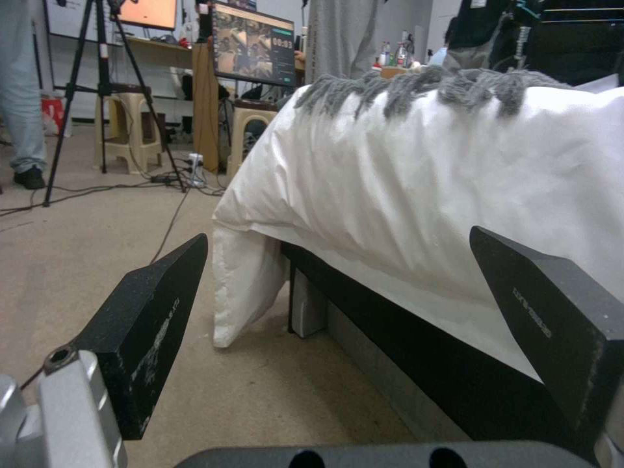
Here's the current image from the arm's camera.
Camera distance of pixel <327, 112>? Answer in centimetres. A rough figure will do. 60cm
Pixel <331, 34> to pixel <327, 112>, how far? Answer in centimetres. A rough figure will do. 62cm
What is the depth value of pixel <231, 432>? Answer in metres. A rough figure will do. 0.66m
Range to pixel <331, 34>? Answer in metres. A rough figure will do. 1.11m
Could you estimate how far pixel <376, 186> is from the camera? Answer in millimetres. 479mm
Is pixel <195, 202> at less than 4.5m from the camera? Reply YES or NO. YES
